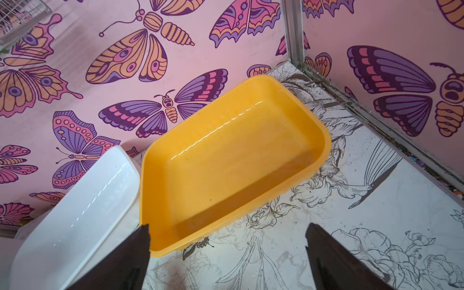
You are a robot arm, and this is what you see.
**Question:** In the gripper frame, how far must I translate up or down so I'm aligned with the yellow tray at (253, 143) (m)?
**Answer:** down: 0.076 meters

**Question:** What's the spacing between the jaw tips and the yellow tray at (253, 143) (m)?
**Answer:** ~0.279 meters

